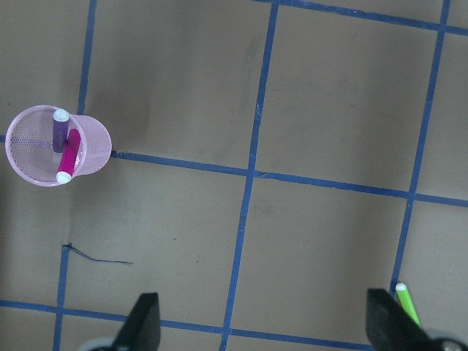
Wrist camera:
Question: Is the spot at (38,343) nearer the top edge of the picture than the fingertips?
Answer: no

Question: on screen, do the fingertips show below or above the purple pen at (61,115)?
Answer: below

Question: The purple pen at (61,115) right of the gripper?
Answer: no

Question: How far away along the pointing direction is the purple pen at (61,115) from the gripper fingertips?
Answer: 21.2cm

